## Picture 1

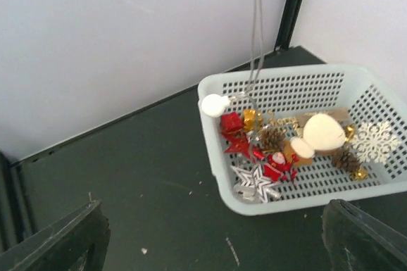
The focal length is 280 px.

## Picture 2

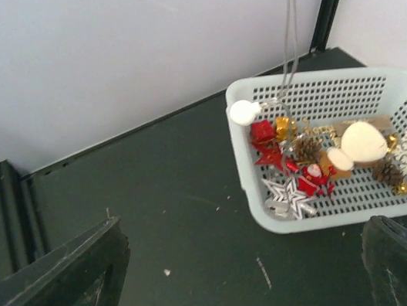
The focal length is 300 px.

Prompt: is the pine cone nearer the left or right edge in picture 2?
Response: right

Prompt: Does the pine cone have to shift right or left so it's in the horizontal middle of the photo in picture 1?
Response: left

